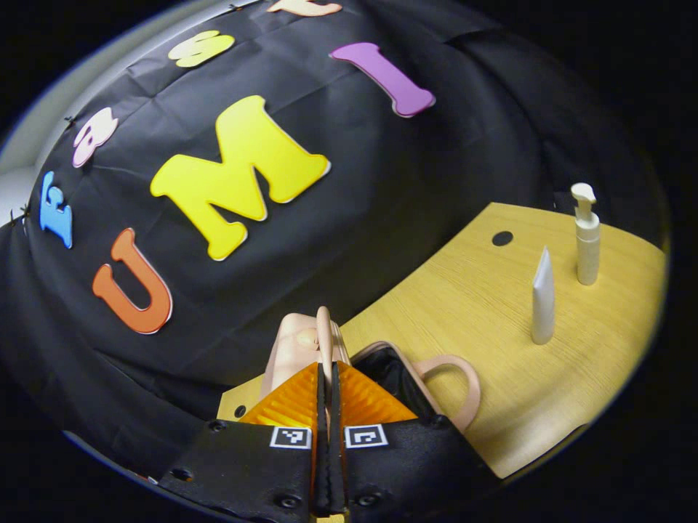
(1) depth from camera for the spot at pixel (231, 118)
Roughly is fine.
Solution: roughly 15 in
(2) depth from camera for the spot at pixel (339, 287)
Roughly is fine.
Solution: roughly 22 in
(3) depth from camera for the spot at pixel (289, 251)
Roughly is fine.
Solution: roughly 20 in
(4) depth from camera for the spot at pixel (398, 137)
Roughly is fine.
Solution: roughly 18 in
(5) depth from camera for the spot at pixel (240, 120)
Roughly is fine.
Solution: roughly 15 in
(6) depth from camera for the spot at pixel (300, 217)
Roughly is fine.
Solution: roughly 19 in
